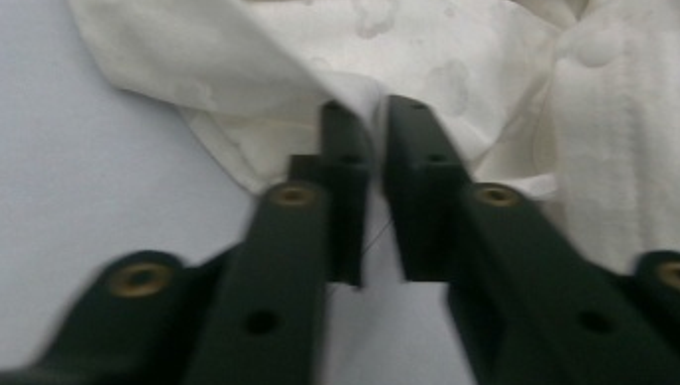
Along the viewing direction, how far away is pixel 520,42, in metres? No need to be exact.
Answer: 0.13 m from the camera.
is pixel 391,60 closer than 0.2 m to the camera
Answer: yep
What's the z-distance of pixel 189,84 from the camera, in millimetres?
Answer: It's 98 mm away.
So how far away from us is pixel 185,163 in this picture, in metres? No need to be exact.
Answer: Roughly 0.12 m.
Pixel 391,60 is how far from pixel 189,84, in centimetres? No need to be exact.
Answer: Estimated: 5 cm.
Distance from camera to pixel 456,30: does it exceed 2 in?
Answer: yep
